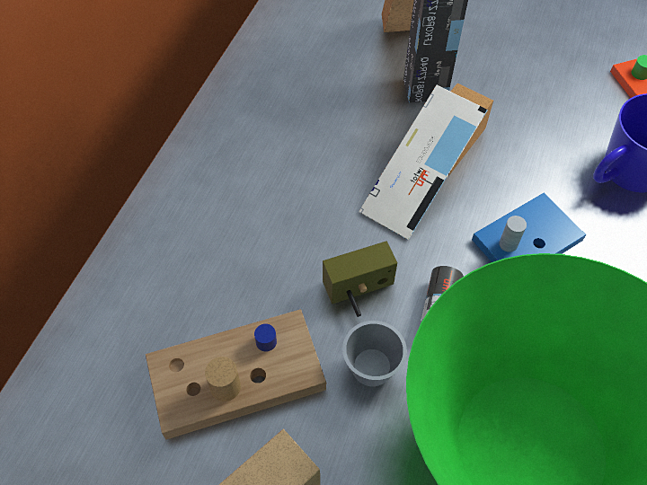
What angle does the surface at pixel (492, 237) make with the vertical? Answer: Roughly 90 degrees.
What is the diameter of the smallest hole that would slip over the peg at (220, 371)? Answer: Roughly 1 inch.
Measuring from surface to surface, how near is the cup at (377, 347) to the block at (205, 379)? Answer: Roughly 1 inch.
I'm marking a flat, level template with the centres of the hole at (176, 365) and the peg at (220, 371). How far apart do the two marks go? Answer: Roughly 2 inches.
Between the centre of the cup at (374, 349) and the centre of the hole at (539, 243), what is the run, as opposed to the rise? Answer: Roughly 9 inches.
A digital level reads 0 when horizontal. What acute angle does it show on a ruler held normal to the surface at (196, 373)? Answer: Roughly 90 degrees.
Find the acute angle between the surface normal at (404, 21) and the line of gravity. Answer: Roughly 68 degrees.
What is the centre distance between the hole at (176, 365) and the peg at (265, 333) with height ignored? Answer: Roughly 3 inches.
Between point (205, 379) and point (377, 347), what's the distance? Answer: Roughly 7 inches.
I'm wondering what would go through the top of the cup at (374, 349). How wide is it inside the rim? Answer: Roughly 2 inches.
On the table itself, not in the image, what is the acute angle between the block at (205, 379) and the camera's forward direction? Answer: Roughly 72 degrees.
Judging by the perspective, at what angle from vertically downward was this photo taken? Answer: Roughly 32 degrees.
